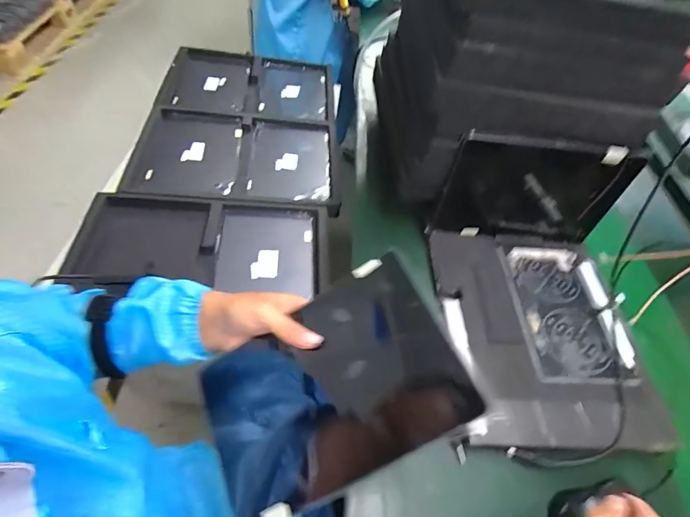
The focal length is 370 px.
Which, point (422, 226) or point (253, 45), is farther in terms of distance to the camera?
point (253, 45)

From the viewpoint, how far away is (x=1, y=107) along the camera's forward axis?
1444 millimetres

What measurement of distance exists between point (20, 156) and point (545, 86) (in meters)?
1.779

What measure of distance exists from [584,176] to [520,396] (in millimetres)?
456

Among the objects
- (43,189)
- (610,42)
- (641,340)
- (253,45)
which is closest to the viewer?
(610,42)

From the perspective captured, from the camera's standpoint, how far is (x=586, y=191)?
0.686 meters

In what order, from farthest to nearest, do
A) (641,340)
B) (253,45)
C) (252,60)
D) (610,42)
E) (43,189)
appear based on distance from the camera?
1. (253,45)
2. (43,189)
3. (252,60)
4. (641,340)
5. (610,42)

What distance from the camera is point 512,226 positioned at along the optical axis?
1.997ft

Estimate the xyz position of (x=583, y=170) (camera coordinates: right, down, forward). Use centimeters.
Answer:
(43.6, -16.0, 68.2)

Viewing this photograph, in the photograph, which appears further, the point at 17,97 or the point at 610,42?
the point at 17,97

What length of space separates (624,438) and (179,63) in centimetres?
111.4

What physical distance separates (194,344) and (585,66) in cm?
55.1

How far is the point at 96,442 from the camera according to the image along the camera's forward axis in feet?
0.909

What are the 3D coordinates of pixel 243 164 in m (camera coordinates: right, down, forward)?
(-0.217, -0.201, 0.801)

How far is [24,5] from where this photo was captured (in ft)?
5.171

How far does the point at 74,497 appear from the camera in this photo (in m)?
0.258

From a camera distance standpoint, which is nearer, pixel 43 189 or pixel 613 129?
pixel 613 129

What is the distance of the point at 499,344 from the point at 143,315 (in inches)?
16.75

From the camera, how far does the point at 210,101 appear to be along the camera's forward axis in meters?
0.911

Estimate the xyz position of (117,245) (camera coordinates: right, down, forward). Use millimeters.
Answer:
(-417, -24, 685)

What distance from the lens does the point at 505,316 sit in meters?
0.512

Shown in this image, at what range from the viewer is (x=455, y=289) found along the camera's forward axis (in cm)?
53.4

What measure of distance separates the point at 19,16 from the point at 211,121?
56.58 inches
